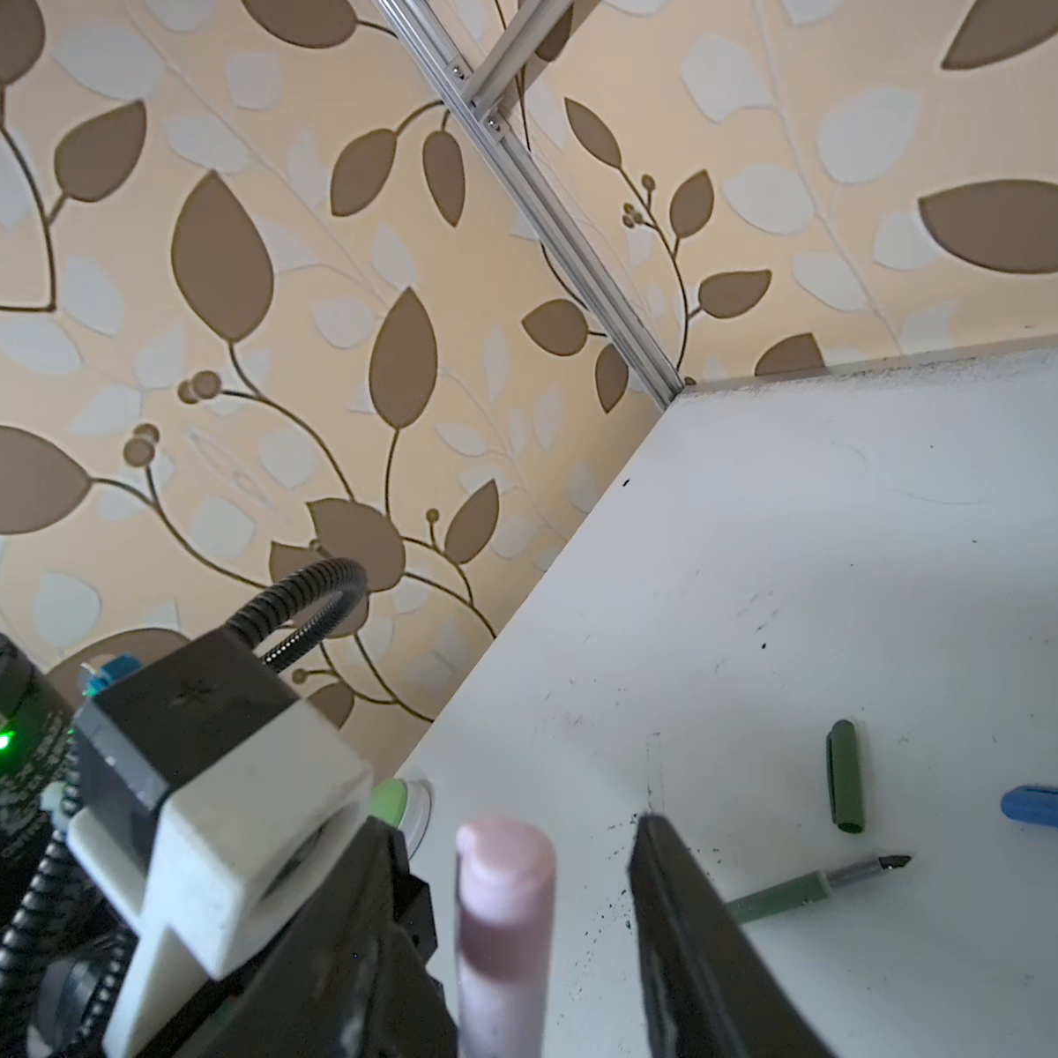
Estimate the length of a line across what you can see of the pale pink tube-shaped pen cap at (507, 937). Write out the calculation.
Real span ~ 1.3 cm
Edges: (457, 937), (551, 937)
Span in the image = 551 - 457 = 94 px
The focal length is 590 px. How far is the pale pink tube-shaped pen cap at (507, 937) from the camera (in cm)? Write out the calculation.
Distance from the camera = focal length * real span / span in the image = 590 * 1.3 / 94 = 8.2 cm
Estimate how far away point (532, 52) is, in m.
0.60
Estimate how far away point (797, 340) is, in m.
0.64
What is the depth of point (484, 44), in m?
0.64
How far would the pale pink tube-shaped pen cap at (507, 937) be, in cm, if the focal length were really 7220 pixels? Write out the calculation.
Distance from the camera = focal length * real span / span in the image = 7220 * 1.3 / 94 = 99.9 cm
